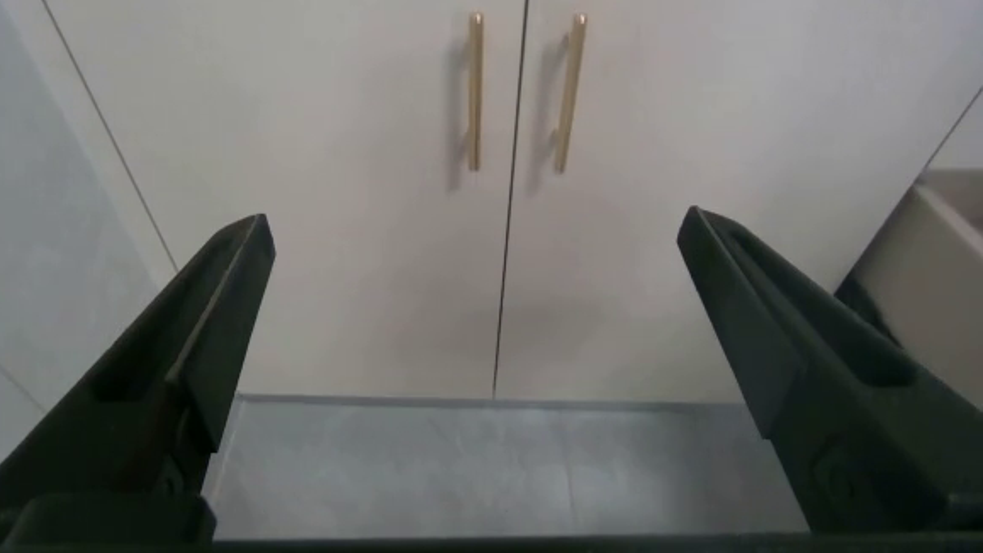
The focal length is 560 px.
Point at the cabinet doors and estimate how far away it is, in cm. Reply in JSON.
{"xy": [525, 197], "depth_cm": 51.7}
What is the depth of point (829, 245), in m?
0.560
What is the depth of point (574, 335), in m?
0.663
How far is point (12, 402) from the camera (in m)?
0.453
